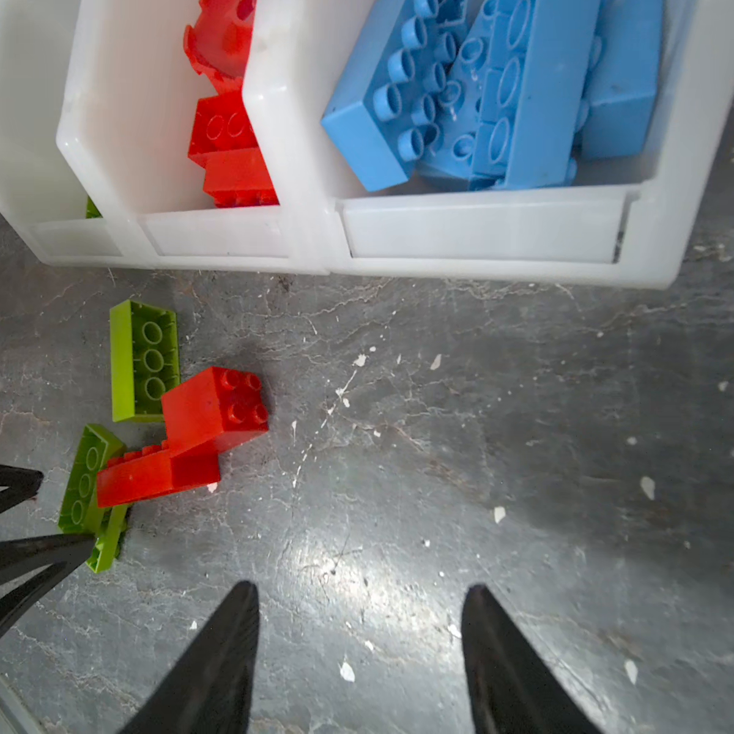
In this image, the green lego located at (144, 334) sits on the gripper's left.
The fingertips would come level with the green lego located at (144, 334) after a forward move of 0.16 meters.
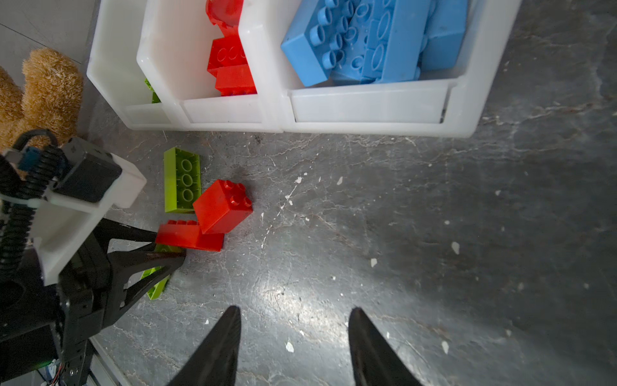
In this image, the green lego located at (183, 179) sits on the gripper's left.
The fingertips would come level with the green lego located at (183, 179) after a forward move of 0.15 meters.
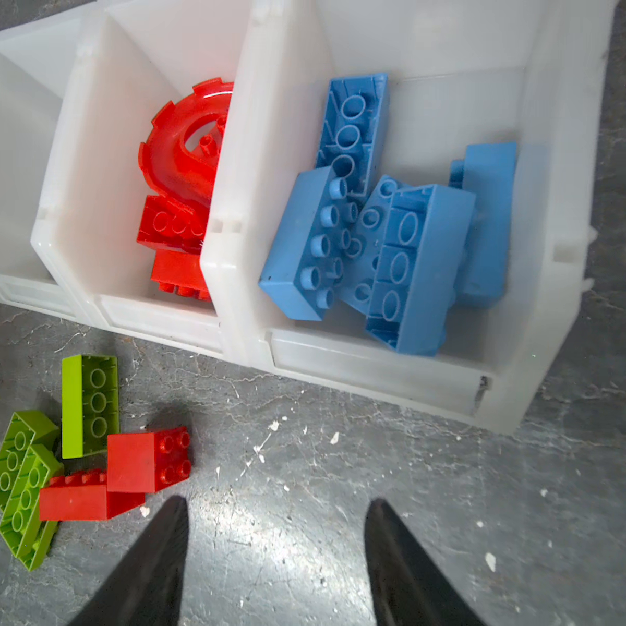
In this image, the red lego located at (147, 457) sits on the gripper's left.
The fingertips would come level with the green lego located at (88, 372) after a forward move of 0.14 meters.
